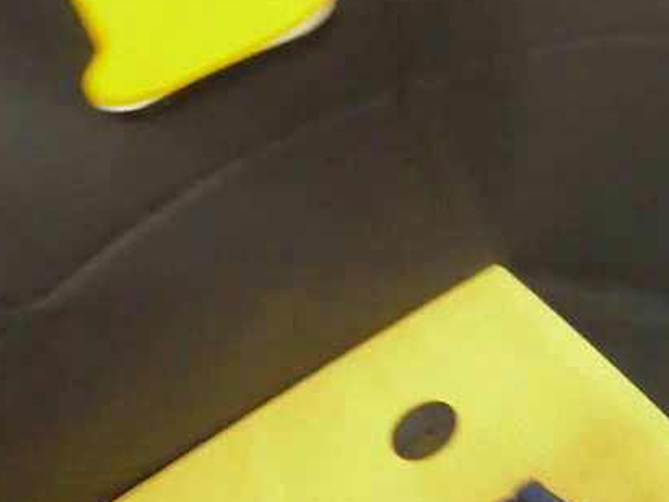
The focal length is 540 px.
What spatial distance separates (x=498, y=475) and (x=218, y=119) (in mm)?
287

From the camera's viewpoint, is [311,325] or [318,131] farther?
[311,325]

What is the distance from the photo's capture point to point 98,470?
1.297 feet

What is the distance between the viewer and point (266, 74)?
0.28 metres

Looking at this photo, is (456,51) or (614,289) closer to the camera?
(456,51)

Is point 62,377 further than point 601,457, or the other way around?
point 62,377

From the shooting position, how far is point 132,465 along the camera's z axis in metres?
0.41

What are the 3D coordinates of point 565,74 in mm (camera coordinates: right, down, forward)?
(148, -150, 321)

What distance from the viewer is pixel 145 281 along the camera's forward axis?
319 mm

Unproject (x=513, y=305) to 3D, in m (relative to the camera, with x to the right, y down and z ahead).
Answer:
(0.142, 0.046, 0.395)

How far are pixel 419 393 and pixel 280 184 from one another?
0.20m

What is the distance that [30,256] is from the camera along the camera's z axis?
0.911 ft

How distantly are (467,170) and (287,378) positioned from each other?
0.23 meters

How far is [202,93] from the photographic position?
273 millimetres

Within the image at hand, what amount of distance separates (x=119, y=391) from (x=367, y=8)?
0.33 metres

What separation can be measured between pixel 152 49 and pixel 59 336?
208mm

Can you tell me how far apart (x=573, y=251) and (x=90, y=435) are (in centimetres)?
45.1

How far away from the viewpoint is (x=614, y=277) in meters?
0.45

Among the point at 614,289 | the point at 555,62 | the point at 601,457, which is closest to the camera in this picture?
the point at 601,457

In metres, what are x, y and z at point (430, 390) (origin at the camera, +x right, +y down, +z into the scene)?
(0.070, 0.114, 0.361)

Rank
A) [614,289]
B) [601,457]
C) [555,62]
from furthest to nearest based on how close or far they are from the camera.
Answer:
[614,289] > [555,62] > [601,457]

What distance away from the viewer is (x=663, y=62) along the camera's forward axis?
0.33 meters

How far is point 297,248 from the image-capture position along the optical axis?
34.6 cm
